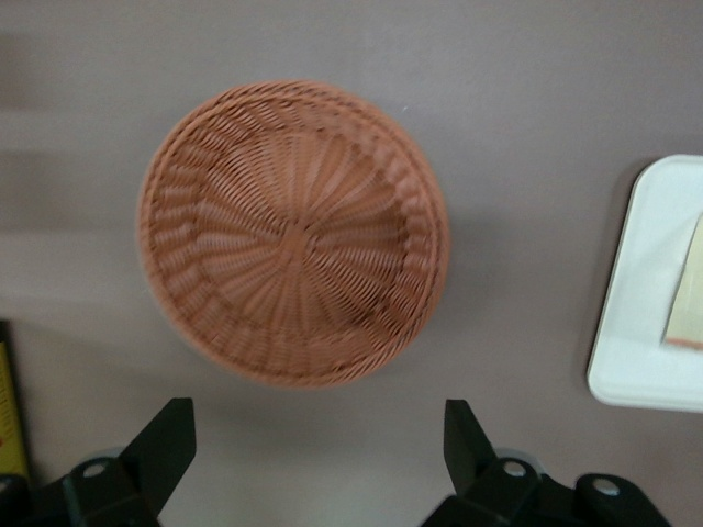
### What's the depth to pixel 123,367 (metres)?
about 0.51 m

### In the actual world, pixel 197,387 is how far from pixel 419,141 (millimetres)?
about 380 mm

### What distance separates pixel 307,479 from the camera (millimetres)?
about 540 mm

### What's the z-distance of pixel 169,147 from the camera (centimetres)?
about 38 cm

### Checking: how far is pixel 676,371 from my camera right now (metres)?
about 0.46 m

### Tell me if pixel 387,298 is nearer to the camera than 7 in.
no

